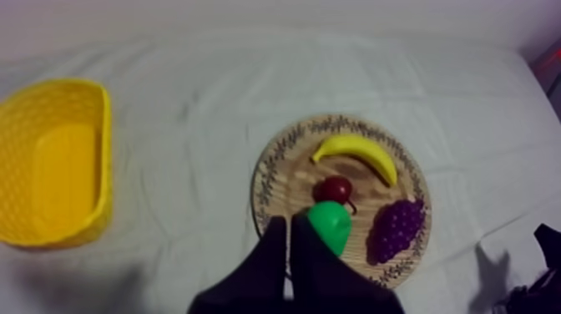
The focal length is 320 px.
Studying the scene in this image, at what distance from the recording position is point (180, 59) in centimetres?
56.3

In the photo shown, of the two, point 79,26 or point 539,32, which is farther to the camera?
point 539,32

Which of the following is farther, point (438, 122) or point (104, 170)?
point (438, 122)

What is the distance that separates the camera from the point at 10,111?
13.61 inches

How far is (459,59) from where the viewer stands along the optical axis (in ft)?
2.624

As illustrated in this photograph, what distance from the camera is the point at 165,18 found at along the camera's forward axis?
1.782ft

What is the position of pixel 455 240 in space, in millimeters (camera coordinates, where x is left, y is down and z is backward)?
(-342, 159, -550)

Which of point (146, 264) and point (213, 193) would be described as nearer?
point (146, 264)

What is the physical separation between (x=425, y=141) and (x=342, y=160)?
0.212 m

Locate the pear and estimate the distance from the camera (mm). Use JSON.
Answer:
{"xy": [330, 228], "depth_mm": 440}

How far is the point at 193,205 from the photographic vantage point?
46.4cm

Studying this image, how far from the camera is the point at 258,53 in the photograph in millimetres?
611

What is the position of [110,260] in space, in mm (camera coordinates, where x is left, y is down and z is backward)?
(242, 143, -399)

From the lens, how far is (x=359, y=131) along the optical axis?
579 millimetres

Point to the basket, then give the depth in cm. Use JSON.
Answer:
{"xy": [54, 163], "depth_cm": 42.6}

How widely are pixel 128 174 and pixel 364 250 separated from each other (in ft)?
1.281

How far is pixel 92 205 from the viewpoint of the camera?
0.421 metres

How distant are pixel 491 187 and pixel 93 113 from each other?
32.09 inches

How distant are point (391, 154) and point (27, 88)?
0.618 m
